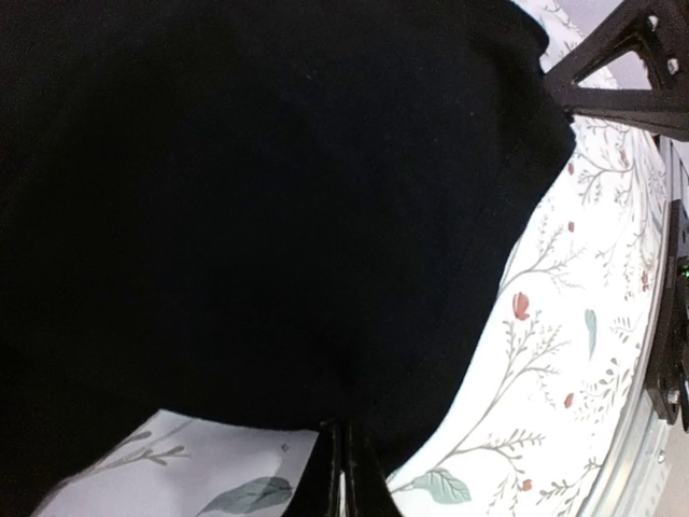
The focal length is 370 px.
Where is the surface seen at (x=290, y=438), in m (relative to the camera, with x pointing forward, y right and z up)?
(0.092, -0.014, -0.051)

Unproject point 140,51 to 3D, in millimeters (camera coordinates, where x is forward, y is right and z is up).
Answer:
(87, -60, 60)

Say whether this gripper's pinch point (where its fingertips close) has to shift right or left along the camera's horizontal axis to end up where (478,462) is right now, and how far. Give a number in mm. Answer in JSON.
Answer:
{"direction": "right", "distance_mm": 50}

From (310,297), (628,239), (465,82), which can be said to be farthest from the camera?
(628,239)

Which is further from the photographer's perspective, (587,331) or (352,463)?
(587,331)

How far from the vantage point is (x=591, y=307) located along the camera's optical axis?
156 mm

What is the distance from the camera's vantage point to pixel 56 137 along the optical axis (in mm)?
74

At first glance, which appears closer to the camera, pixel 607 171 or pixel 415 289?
pixel 415 289

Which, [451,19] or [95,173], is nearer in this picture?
[95,173]

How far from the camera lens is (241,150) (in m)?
0.095

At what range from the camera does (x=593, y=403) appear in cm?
14.6

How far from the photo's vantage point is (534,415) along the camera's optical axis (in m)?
0.128

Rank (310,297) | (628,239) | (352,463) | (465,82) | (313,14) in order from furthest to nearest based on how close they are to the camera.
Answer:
(628,239) > (465,82) > (313,14) > (310,297) > (352,463)

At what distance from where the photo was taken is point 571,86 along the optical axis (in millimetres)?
128

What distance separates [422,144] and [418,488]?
118 mm

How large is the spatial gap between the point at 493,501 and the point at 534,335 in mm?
70

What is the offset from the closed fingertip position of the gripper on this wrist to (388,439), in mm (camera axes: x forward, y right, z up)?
(4, 13, -3)

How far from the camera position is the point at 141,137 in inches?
3.34

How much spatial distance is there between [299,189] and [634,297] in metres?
0.217

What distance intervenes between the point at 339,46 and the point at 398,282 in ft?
0.277

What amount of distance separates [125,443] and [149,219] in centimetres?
5.9

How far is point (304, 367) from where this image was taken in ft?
0.302

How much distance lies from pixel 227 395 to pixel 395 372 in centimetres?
4.8

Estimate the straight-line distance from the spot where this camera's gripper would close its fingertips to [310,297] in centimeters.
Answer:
4.1

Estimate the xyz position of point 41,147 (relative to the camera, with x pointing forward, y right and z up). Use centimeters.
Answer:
(7.1, -7.9, 2.8)

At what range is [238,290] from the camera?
8.9 centimetres

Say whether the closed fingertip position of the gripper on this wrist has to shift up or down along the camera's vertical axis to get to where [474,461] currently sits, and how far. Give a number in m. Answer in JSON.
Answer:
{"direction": "down", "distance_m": 0.023}
